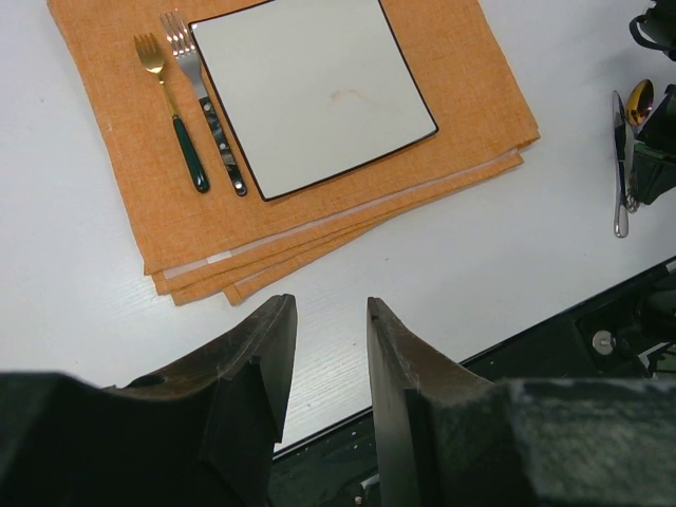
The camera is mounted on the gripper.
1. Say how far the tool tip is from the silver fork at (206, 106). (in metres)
about 0.387 metres
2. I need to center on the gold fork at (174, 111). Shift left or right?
left
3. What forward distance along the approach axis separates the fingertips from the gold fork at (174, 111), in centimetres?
about 32.9 centimetres
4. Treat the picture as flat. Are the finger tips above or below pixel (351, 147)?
below
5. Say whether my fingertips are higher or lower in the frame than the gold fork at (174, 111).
lower
